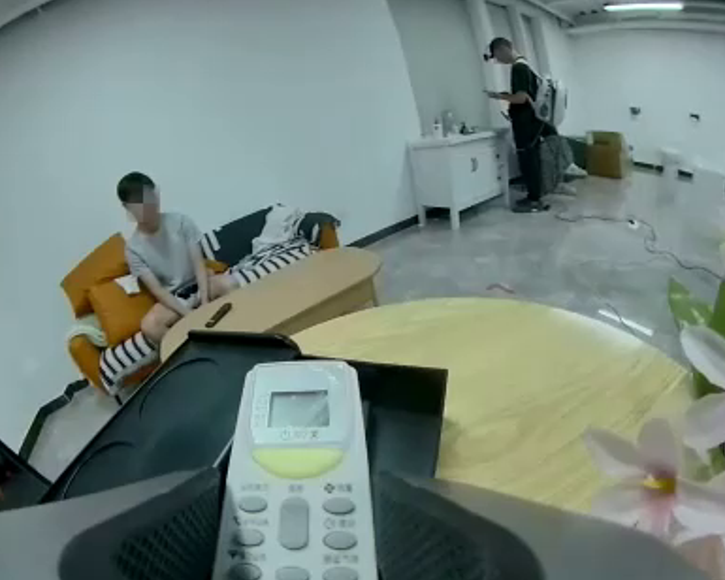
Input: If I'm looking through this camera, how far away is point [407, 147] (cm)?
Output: about 271.9 centimetres
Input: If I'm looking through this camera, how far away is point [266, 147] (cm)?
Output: about 199.0 centimetres
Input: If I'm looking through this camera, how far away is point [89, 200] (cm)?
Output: about 133.8 centimetres
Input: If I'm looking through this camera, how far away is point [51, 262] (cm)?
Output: about 124.1 centimetres
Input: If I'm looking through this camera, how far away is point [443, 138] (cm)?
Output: about 248.8 centimetres
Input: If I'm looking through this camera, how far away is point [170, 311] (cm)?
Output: about 127.9 centimetres
